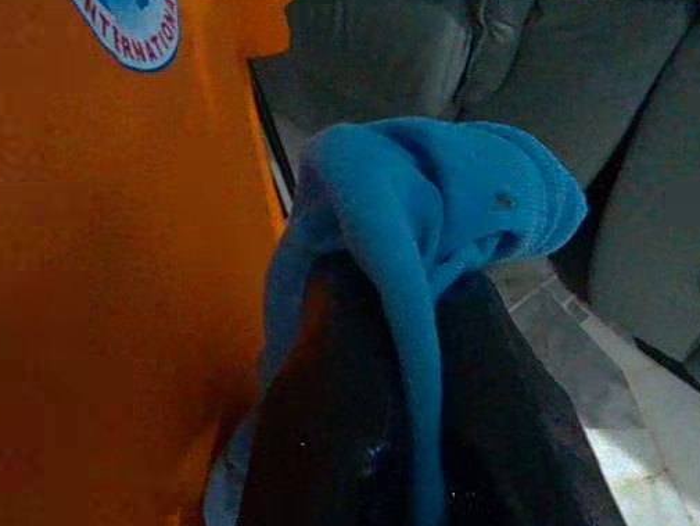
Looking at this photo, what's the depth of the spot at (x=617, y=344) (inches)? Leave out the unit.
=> 34.7
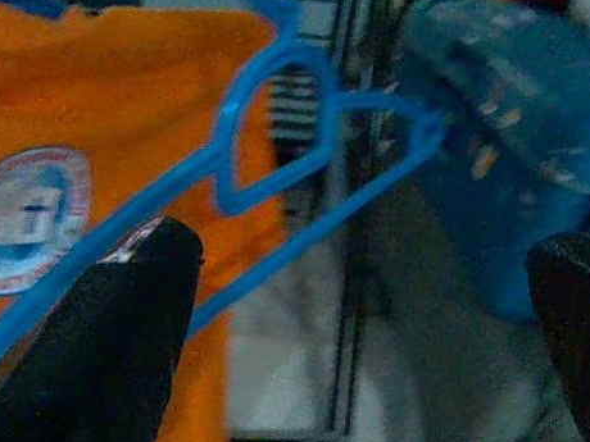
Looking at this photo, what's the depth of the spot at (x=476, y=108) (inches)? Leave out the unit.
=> 24.1
